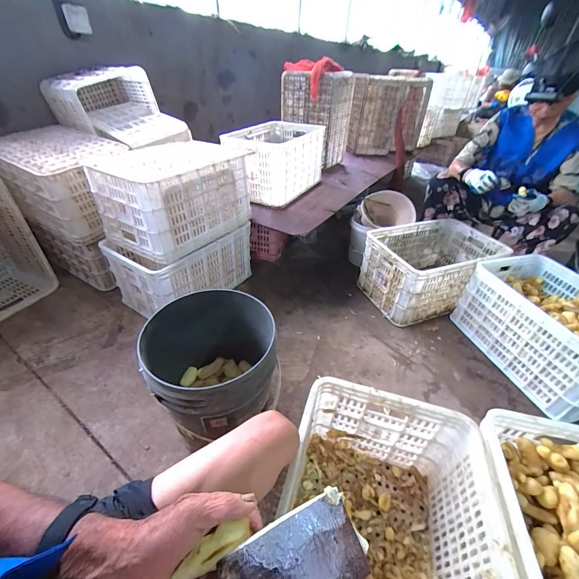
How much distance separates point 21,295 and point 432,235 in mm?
2012

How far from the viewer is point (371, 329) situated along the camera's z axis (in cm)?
121.8

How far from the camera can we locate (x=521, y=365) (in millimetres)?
1020

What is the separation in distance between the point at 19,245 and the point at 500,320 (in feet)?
6.605

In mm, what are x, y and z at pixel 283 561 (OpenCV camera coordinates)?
(-5, 229, 242)

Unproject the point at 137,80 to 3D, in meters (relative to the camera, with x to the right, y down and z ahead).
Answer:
(-0.767, -1.050, 1.446)

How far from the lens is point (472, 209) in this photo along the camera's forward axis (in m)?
1.475

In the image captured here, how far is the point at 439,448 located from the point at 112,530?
695 millimetres

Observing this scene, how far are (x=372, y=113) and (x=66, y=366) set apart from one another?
2.642 metres

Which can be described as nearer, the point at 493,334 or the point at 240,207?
the point at 493,334

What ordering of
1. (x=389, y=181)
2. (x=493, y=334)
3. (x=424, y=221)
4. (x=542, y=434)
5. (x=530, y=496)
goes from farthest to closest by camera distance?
(x=389, y=181) → (x=424, y=221) → (x=493, y=334) → (x=542, y=434) → (x=530, y=496)

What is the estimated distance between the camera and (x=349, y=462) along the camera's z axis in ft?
2.565

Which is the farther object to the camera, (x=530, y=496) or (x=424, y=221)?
(x=424, y=221)

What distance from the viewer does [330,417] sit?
2.458 ft

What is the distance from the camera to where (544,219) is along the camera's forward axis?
1.194m

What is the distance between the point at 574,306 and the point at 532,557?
103.6cm

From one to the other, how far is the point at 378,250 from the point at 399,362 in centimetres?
48.9

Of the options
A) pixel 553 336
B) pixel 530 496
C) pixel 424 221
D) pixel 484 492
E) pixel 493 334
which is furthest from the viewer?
pixel 424 221

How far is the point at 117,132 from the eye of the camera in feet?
4.134

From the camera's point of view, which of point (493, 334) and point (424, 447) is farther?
point (493, 334)

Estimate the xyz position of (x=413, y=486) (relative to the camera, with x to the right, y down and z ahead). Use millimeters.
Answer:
(321, 511, 745)

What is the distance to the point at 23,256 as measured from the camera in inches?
51.03

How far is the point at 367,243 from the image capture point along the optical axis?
4.356 feet
